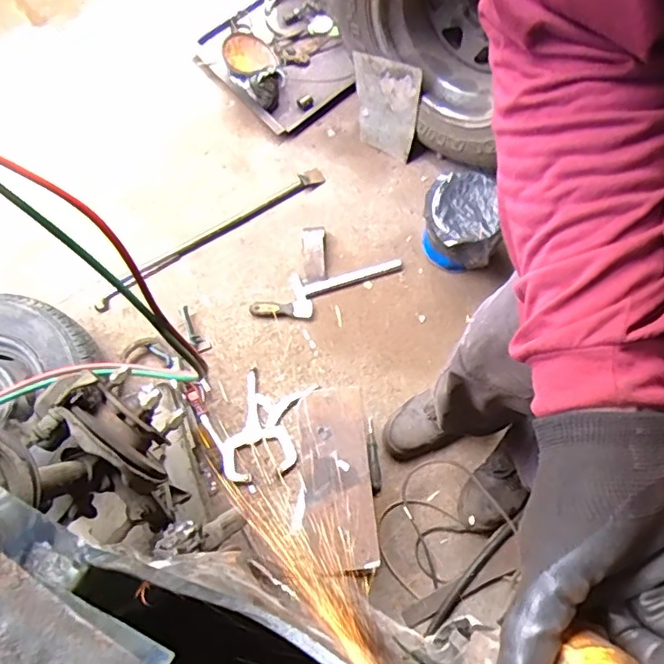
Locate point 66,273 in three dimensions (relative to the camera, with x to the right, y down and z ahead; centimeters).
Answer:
(-62.9, -13.8, 131.8)

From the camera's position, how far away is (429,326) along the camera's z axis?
1.395 meters

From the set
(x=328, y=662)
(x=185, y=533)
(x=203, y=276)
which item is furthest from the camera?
(x=203, y=276)

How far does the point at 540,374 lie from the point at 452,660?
439 millimetres

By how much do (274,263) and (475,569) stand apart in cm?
86.4

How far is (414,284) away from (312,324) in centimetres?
28.6

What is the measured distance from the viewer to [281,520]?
123.7 centimetres

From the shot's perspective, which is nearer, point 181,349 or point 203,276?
point 181,349

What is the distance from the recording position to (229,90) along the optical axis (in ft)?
5.317

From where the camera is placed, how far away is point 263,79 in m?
1.562

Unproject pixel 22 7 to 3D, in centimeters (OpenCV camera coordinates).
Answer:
(-93.0, -97.6, 167.2)

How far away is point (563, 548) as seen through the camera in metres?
0.276

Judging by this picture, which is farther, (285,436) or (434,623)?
(285,436)

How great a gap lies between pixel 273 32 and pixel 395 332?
3.435ft

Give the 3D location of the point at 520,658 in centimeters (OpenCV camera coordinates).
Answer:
(9.3, 16.1, 27.5)

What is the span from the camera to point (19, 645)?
0.250m

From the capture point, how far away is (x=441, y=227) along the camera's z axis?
1.277 meters

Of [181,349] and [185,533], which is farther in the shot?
[181,349]

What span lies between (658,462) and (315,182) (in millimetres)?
1368

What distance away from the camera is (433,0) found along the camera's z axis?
139.4 cm

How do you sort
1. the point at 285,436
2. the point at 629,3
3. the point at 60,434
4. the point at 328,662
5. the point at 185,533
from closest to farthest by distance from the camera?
the point at 629,3 < the point at 328,662 < the point at 185,533 < the point at 60,434 < the point at 285,436

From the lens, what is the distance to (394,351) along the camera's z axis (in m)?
1.376

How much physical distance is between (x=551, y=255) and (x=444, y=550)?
3.404 feet
